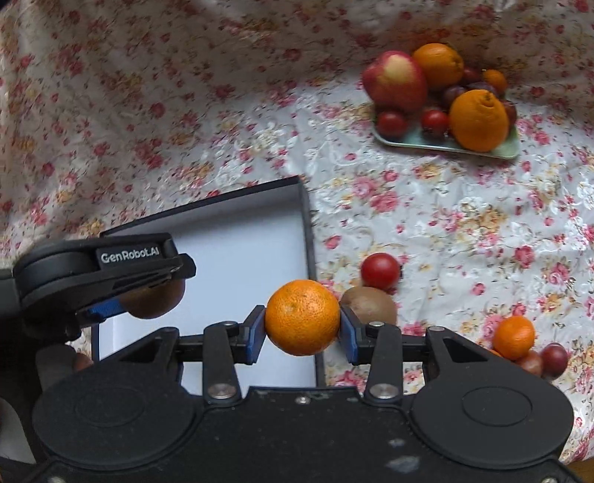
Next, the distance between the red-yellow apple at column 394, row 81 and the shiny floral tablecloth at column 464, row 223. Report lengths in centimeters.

Approximately 16.2 centimeters.

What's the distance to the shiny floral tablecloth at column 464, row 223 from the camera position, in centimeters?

Approximately 24.0 centimeters.

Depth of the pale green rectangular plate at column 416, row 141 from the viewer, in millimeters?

Approximately 280 millimeters.

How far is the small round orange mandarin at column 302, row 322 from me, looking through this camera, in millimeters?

Approximately 108 millimeters.

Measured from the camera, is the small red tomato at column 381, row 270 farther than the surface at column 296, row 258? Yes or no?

No.

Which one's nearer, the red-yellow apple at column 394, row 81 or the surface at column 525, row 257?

The surface at column 525, row 257.

